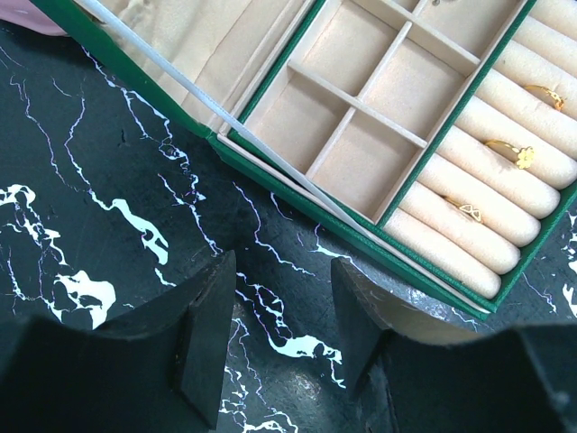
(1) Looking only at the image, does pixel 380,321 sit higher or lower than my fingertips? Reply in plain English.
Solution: In the image, pixel 380,321 appears lower than the fingertips.
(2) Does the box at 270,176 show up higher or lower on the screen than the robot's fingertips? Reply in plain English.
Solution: The box at 270,176 is higher in the 2D image.
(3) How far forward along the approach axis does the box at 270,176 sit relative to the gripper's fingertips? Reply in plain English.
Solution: The approach-axis offset between the TCP and the box at 270,176 is 4.9 centimetres.
